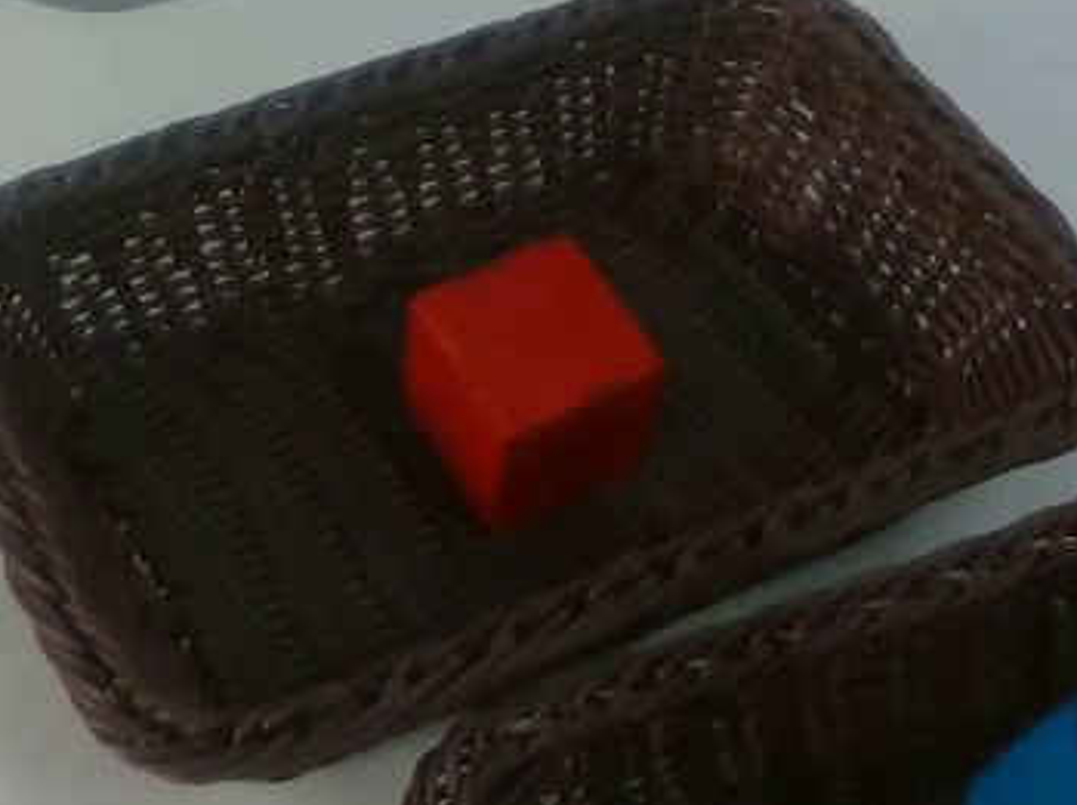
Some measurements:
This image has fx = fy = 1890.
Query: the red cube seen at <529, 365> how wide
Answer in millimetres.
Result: roughly 64 mm
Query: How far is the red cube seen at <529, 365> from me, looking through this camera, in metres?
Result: 0.483 m from the camera.
